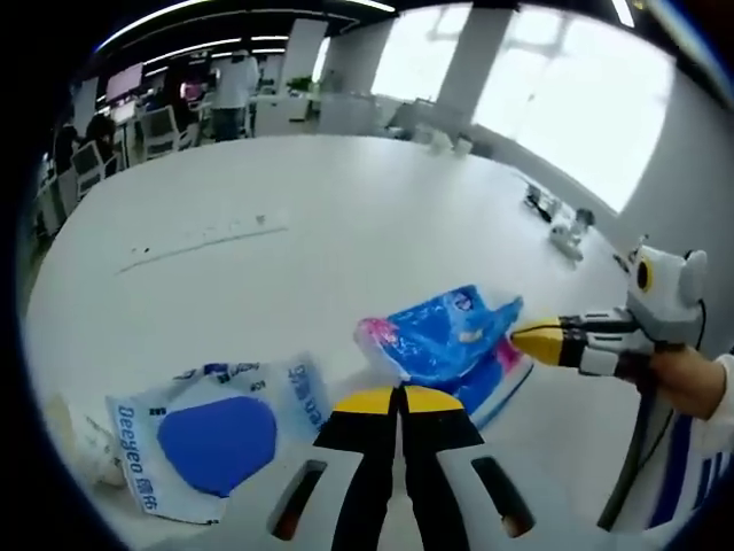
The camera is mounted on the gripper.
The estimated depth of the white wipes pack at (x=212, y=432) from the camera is 119mm.
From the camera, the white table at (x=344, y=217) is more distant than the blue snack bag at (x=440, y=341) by 210mm.
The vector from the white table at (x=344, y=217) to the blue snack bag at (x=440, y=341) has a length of 277mm.
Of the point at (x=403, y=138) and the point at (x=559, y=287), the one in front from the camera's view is the point at (x=559, y=287).
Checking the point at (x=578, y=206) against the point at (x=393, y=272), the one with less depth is the point at (x=393, y=272).
